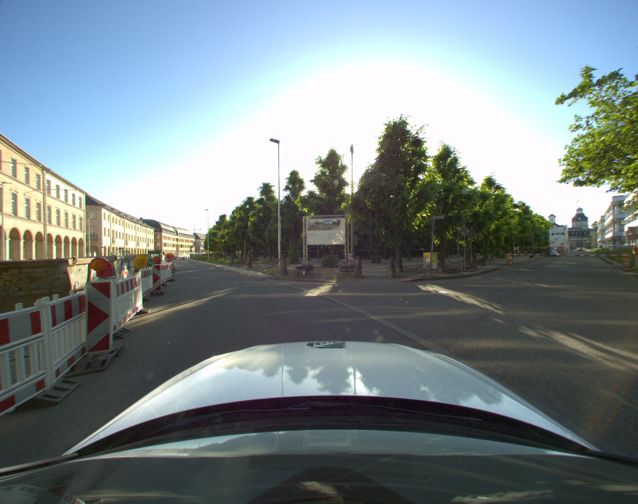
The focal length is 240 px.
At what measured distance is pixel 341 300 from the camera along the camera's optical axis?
7286mm

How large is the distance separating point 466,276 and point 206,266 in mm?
26220

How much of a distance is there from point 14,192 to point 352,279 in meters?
39.6

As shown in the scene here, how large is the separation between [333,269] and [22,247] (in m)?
37.4

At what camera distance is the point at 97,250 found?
64.3m

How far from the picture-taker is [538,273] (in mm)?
13908

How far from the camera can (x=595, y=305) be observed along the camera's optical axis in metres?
6.18

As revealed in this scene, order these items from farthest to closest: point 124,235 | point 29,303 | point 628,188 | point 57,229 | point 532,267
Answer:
1. point 124,235
2. point 57,229
3. point 532,267
4. point 628,188
5. point 29,303

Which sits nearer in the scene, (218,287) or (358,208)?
(218,287)

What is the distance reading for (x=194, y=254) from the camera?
6220 centimetres

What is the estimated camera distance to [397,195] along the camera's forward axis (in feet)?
50.1

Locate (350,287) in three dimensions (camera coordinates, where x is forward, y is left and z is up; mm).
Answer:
(9807, -1113, -1511)

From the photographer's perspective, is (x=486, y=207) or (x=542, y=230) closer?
(x=486, y=207)

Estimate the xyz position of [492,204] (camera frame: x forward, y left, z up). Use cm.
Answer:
(2761, -1952, 521)

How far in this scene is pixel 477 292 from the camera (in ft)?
26.6

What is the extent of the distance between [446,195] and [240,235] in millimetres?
27416

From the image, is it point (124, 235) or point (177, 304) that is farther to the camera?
point (124, 235)

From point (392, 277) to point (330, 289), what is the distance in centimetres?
493

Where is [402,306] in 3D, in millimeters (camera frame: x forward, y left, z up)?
(6386, -2121, -1463)

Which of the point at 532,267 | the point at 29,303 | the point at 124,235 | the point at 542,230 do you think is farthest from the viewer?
the point at 124,235

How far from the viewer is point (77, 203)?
44340 millimetres

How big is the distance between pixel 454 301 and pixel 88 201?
79164 millimetres

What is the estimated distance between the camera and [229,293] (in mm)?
9197
